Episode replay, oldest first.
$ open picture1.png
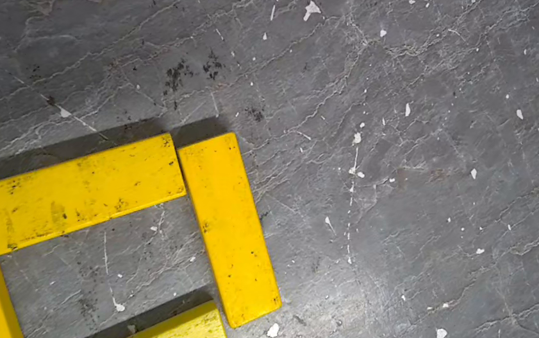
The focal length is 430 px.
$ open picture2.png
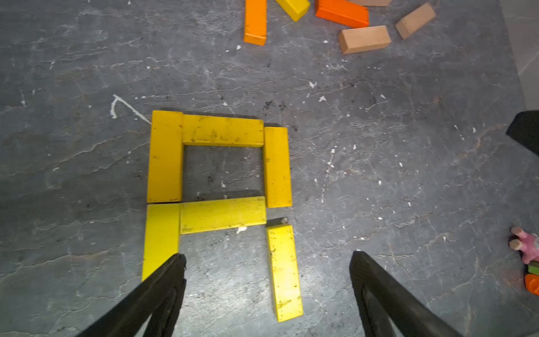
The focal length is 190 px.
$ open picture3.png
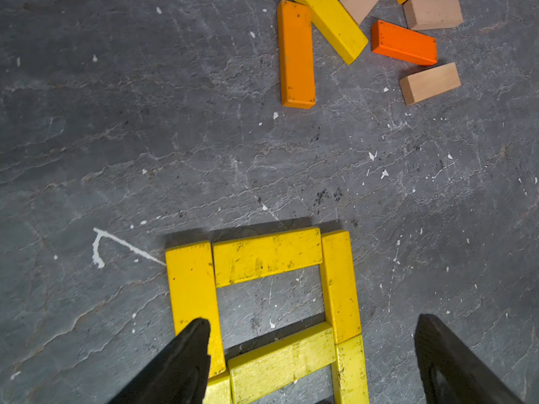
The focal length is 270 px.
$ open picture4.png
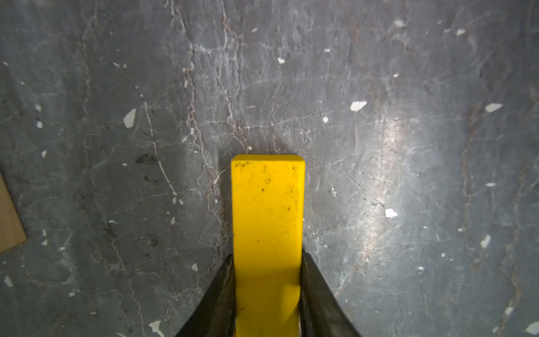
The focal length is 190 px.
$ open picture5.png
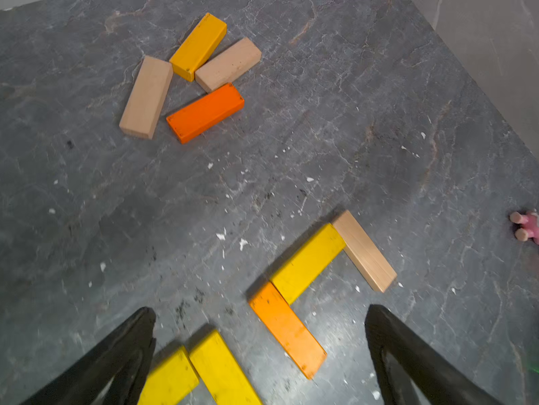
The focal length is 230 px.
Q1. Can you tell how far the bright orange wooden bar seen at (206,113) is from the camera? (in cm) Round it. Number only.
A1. 25

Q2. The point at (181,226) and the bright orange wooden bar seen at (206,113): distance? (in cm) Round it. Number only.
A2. 12

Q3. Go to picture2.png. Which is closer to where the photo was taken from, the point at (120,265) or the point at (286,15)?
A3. point at (120,265)

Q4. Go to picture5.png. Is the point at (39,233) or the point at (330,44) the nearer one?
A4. point at (39,233)

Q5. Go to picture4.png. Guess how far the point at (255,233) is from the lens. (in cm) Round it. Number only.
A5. 8

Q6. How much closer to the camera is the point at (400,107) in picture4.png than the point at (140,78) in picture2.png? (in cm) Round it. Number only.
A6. 13

